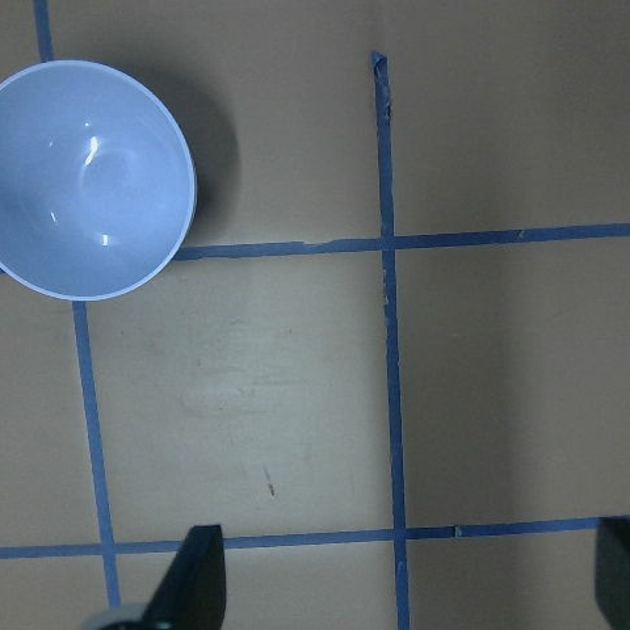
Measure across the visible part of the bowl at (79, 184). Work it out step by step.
Actual size ≈ 15.0 cm
Opposite edges: (77, 61), (77, 299)
Apparent size = 299 - 61 = 238 px
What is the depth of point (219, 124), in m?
0.450
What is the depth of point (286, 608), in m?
0.514
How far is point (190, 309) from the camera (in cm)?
47.2
